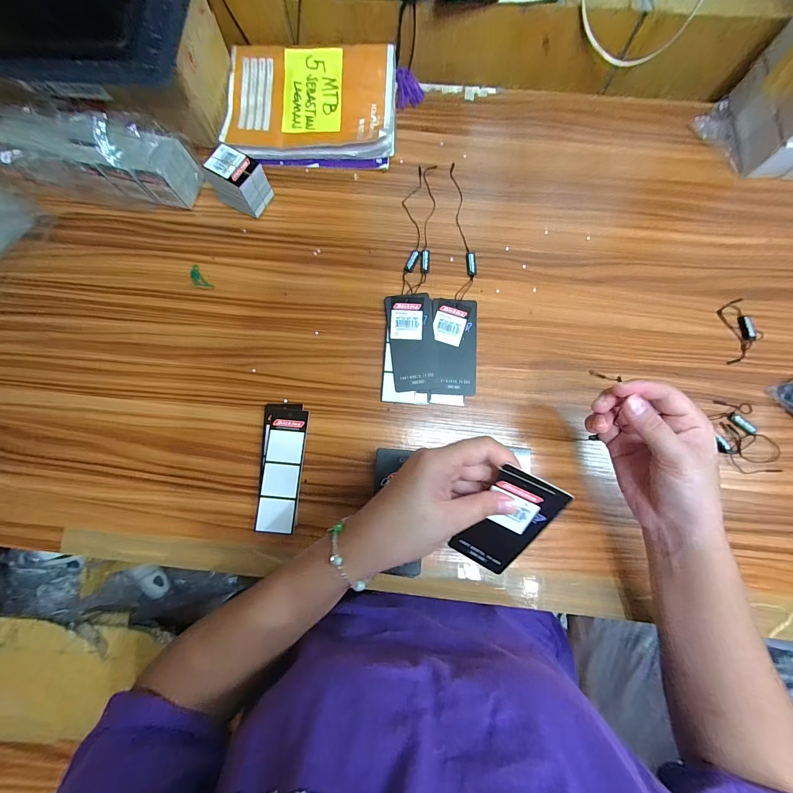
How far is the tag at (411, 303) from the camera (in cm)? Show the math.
Endpoints: (419, 166), (417, 394)
Physical size ≈ 25.9 cm
Size in pixels = √((419 - 417)² + (394 - 166)²) = 228 px
Focal length ≈ 340 px
Depth = focal length × physical size / size in pixels = 340 × 25.9 / 228 = 38.6 cm
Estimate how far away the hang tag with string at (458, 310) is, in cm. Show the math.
Endpoints: (453, 163), (449, 400)
Physical size ≈ 27.0 cm
Size in pixels = √((453 - 449)² + (400 - 163)²) = 237 px
Depth = focal length × physical size / size in pixels = 340 × 27.0 / 237 = 38.7 cm
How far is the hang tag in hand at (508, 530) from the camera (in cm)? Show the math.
Endpoints: (539, 478), (479, 565)
Physical size ≈ 8.0 cm
Size in pixels = √((539 - 479)² + (565 - 478)²) = 106 px
Depth = focal length × physical size / size in pixels = 340 × 8.0 / 106 = 25.7 cm
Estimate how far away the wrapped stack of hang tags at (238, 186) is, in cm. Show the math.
Endpoints: (205, 161), (271, 200)
Physical size ≈ 8.8 cm
Size in pixels = √((271 - 205)² + (200 - 161)²) = 77 px
Depth = focal length × physical size / size in pixels = 340 × 8.8 / 77 = 38.9 cm
